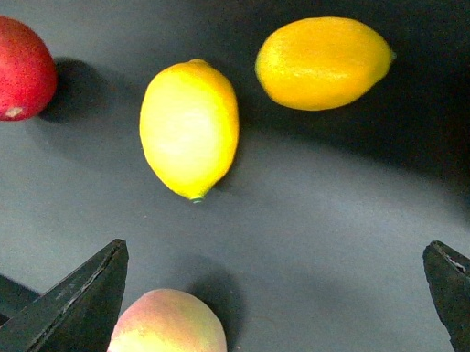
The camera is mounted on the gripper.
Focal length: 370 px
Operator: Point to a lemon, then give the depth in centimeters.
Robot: column 189, row 127, 22 cm
